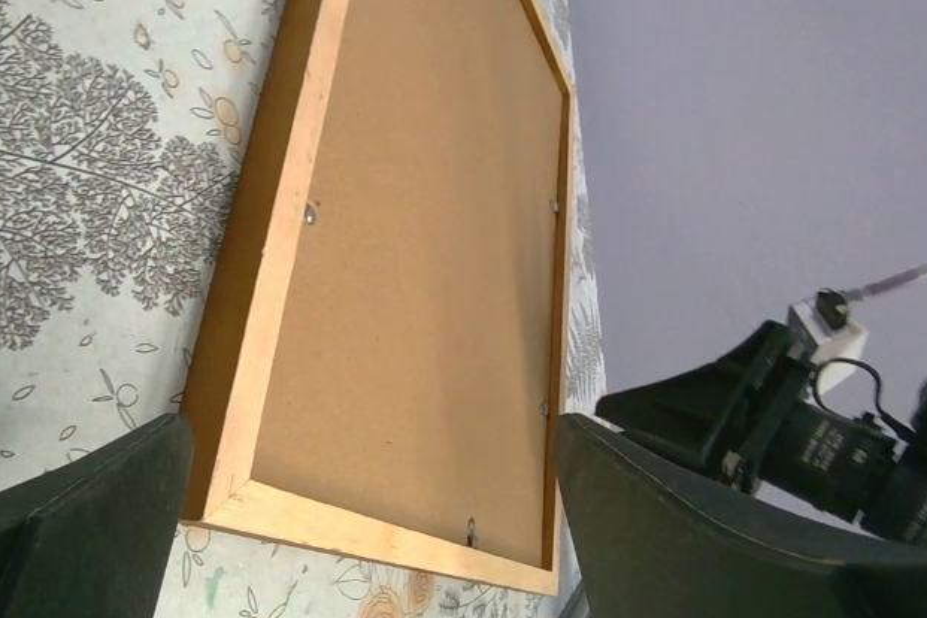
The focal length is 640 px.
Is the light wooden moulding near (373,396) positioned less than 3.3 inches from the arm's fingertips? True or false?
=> false
